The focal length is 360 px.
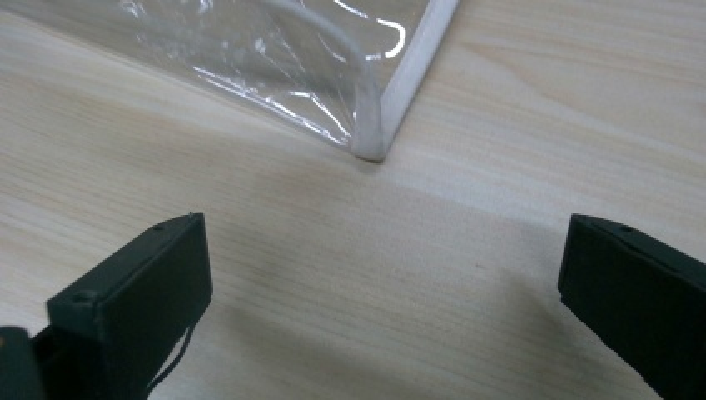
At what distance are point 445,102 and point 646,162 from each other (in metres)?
0.070

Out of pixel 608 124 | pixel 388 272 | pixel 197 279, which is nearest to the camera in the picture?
pixel 197 279

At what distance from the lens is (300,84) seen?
0.137 meters

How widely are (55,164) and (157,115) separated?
3.7 cm

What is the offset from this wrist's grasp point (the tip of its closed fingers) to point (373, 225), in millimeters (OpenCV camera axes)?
(-2, 2, 0)

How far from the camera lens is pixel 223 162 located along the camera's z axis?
123mm

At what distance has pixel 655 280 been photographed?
0.063 meters

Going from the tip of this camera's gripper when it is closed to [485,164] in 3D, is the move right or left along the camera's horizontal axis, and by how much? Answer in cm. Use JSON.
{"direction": "right", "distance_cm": 3.6}

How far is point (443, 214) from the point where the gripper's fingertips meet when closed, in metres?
0.020

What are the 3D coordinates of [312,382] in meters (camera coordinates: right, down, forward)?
(-0.010, 0.048, 0.094)

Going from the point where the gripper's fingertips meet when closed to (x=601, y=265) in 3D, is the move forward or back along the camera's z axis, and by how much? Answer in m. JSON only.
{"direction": "back", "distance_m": 0.039}

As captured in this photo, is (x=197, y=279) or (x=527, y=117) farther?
(x=527, y=117)

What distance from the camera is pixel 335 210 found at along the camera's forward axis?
4.52 inches

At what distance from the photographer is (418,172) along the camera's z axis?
0.120 meters

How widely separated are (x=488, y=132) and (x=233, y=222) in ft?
0.299

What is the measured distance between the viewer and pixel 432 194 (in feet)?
0.383

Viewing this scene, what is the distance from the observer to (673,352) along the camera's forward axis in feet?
0.200

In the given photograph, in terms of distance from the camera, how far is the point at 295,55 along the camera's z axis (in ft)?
0.470

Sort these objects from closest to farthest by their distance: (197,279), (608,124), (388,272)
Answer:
(197,279), (388,272), (608,124)

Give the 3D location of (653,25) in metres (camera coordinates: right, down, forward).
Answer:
(0.123, -0.071, 0.147)

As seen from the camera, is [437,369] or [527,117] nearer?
[437,369]

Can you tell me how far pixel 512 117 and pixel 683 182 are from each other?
57 mm

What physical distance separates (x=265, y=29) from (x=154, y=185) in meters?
0.079

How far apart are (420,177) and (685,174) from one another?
0.286 feet

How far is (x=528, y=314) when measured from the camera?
10.1cm

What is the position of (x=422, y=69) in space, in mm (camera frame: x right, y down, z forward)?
(27, -50, 138)

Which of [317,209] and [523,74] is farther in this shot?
[523,74]
